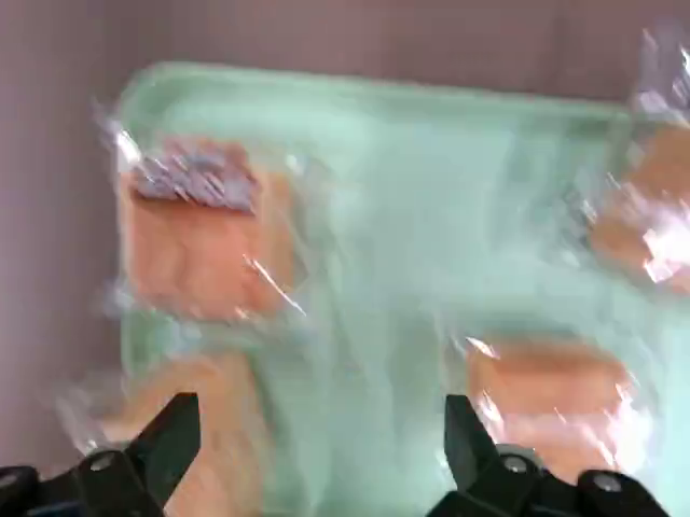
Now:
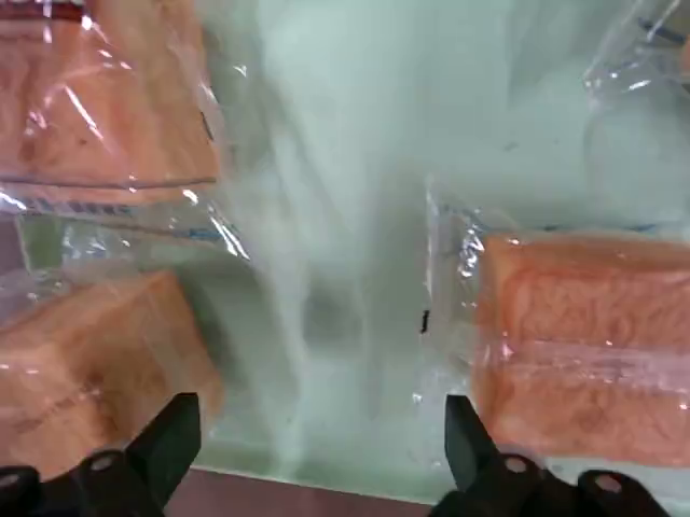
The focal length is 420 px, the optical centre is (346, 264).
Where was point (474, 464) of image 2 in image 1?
on the gripper
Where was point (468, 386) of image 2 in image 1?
hidden
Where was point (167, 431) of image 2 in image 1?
on the gripper
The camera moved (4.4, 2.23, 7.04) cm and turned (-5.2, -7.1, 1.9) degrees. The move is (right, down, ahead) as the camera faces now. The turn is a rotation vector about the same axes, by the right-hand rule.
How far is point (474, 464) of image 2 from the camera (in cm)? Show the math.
In image 1: it moves with the camera, so can't triangulate
Estimated depth: about 10.5 cm
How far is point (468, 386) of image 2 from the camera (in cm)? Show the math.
In image 1: hidden, so can't triangulate
Estimated depth: about 18.8 cm
